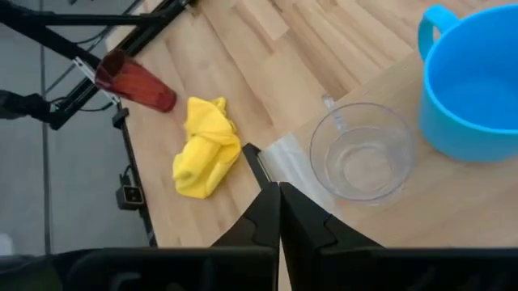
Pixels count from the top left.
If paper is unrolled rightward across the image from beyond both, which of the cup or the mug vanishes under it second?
The mug.
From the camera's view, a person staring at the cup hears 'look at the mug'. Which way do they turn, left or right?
Right.
